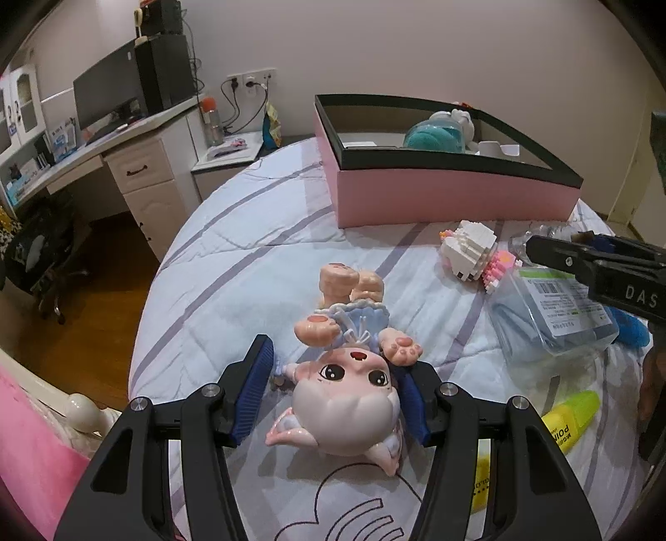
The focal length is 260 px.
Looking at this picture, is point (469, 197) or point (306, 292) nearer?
point (306, 292)

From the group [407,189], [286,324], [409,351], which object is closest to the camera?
[409,351]

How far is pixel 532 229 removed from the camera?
0.181 m

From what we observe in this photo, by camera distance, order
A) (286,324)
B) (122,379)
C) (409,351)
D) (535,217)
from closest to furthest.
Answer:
(409,351), (286,324), (535,217), (122,379)

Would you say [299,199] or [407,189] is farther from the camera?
[299,199]

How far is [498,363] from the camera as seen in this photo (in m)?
0.105

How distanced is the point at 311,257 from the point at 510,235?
16.7 centimetres

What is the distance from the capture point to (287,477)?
0.077 m

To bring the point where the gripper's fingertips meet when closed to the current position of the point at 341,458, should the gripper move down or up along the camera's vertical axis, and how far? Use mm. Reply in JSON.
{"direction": "down", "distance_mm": 38}

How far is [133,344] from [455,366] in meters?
1.206

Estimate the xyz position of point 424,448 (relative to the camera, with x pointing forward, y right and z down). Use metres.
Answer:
(0.082, 0.040, 0.072)

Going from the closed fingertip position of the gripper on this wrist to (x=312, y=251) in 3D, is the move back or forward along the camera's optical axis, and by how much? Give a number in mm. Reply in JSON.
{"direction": "forward", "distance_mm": 31}

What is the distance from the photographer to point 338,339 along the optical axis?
0.092 meters

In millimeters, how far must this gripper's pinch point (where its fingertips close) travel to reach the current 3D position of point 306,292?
28

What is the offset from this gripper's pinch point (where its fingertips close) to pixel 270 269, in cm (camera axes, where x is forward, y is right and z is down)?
(2.1, -3.3, -3.8)

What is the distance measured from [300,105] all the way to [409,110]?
1.015 meters

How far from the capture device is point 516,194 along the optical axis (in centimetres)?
16.9

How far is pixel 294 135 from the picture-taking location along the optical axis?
120.3cm

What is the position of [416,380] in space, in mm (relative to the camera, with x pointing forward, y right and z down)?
(80, 31, 37)

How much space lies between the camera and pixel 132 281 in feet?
3.580

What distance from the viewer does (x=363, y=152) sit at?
14.4cm

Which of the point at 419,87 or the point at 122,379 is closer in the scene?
the point at 122,379

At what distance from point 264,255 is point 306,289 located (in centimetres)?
3.9

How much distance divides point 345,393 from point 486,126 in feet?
1.439

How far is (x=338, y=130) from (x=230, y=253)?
252mm

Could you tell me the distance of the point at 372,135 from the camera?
308 mm

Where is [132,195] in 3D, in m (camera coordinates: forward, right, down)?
(0.806, -0.812, -0.326)
